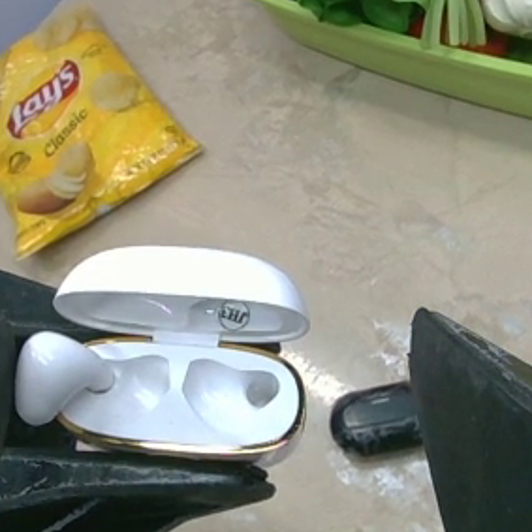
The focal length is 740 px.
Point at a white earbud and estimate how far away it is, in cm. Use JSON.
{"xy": [53, 375], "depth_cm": 14.8}
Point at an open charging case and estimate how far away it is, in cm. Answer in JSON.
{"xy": [179, 410], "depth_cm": 15.2}
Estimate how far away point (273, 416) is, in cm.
15.0
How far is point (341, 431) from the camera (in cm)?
43.7
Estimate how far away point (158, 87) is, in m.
0.660
